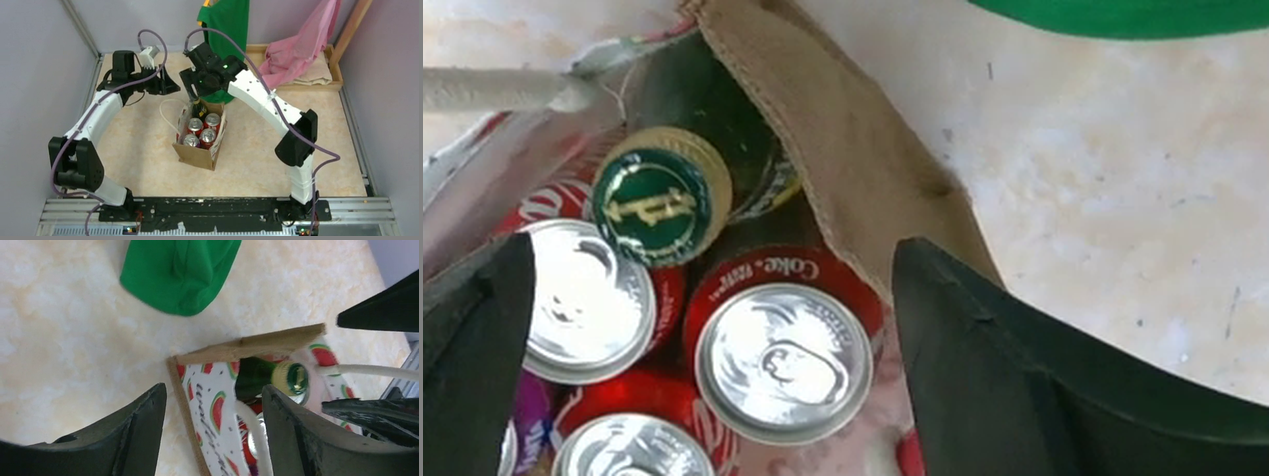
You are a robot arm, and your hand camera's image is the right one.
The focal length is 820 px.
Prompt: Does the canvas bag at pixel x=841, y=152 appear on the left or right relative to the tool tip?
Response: right

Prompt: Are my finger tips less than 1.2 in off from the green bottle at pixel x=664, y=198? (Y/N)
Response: Y

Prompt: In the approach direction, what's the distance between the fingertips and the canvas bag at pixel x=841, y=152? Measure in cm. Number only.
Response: 6.6

